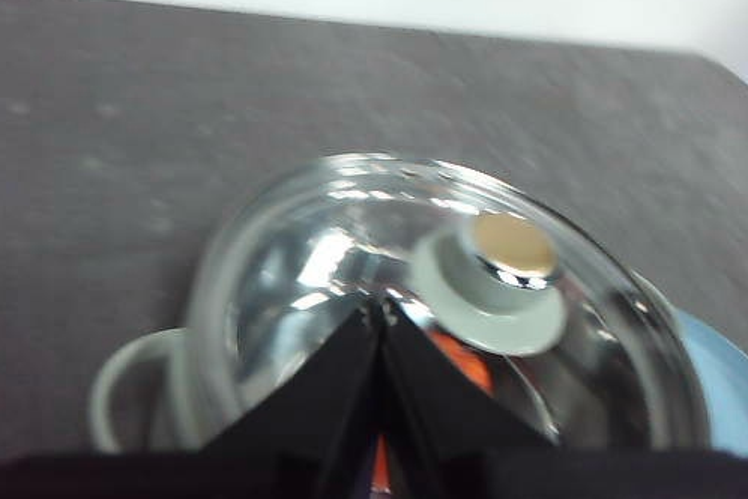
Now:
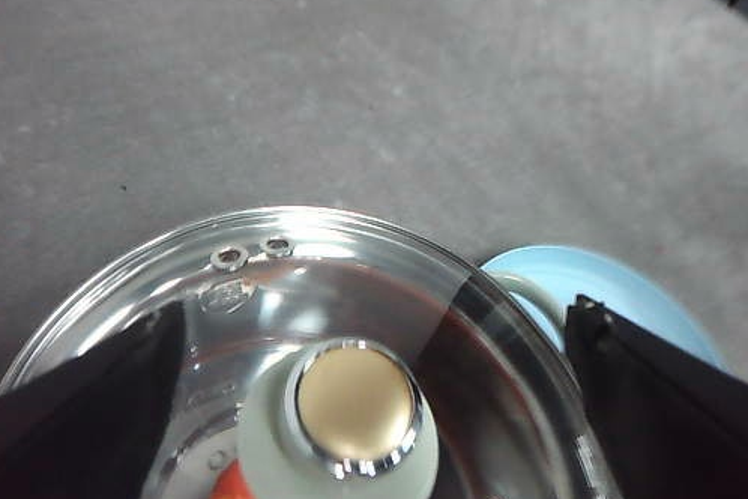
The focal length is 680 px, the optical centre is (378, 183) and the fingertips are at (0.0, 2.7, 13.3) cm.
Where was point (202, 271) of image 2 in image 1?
[388, 182]
